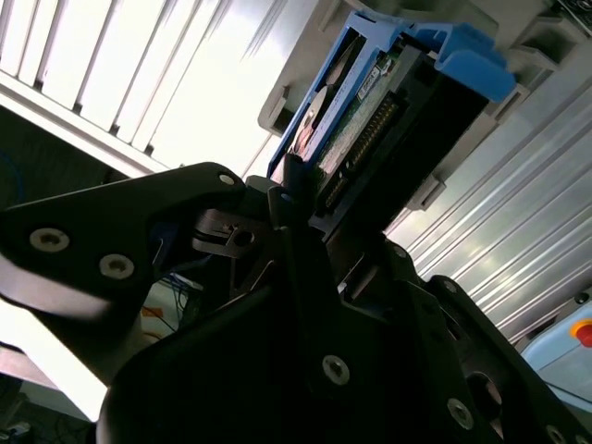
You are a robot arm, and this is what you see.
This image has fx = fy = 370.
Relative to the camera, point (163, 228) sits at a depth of four inches.
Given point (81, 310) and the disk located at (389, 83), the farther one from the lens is the disk located at (389, 83).
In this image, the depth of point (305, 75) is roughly fourteen inches.
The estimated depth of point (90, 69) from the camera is fourteen inches.
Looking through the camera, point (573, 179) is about sixteen inches away.
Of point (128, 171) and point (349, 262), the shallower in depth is point (349, 262).
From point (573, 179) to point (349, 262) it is sixteen inches.
